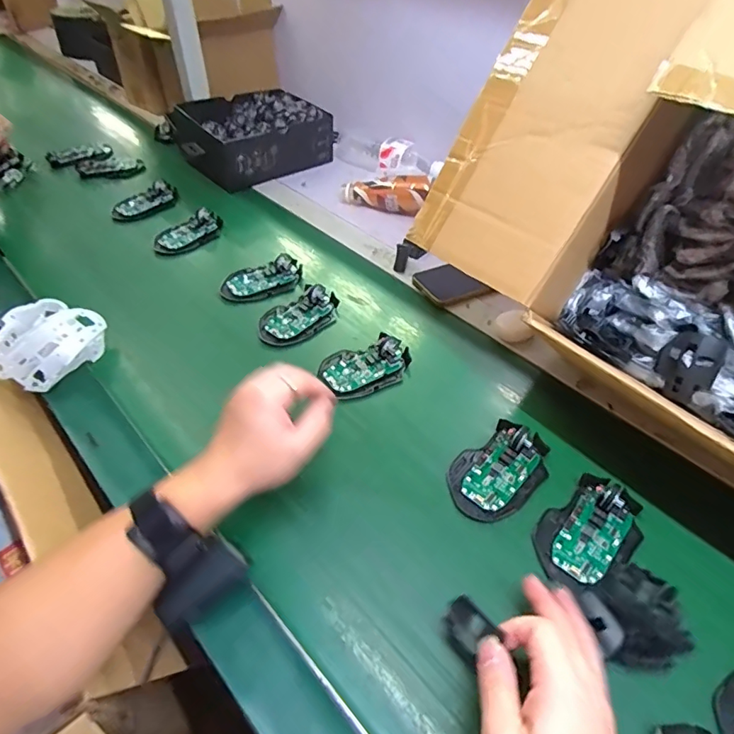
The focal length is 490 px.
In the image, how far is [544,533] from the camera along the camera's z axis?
1.465 ft

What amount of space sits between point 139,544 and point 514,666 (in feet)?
0.907

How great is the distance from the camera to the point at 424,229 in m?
0.543

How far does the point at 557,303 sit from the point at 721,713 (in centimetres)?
35.6

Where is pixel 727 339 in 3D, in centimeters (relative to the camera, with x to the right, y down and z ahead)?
(32.5, -2.5, 44.3)

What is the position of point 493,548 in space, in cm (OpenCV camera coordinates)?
(11.4, 16.3, 44.4)

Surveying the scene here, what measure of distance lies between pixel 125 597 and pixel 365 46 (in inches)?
46.16

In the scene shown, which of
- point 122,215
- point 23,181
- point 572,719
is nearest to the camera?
point 572,719

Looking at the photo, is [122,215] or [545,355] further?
[122,215]

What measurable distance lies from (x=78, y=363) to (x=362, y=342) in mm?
335

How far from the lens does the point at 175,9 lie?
0.799 metres

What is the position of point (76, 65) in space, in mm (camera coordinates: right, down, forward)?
(-773, -803, 1312)

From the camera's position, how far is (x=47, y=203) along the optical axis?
0.917 metres

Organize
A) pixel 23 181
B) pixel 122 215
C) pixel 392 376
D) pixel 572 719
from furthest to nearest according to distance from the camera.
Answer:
pixel 23 181 > pixel 122 215 > pixel 392 376 > pixel 572 719

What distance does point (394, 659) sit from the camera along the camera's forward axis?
37.8 centimetres

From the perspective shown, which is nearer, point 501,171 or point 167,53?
point 501,171

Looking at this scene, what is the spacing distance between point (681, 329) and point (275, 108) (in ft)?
2.620

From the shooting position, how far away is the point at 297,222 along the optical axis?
843 mm

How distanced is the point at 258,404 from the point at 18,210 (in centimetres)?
80.6

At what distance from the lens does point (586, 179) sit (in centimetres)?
42.9

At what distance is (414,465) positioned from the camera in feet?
1.671

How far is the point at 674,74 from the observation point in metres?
0.360

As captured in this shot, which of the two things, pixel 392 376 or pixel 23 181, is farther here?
pixel 23 181
